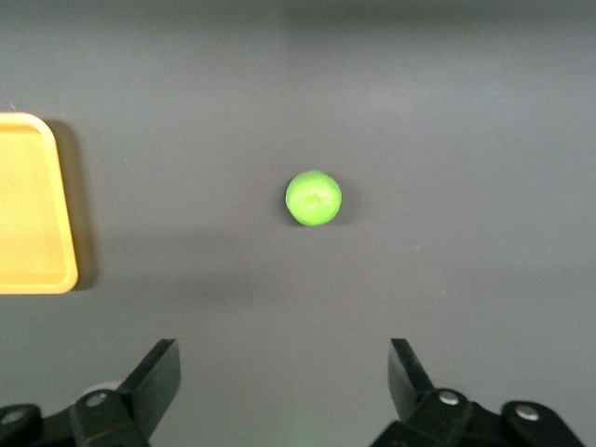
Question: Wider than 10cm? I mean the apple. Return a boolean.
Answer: false

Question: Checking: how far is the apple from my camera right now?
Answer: approx. 46.3cm

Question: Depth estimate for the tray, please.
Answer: approx. 56.1cm

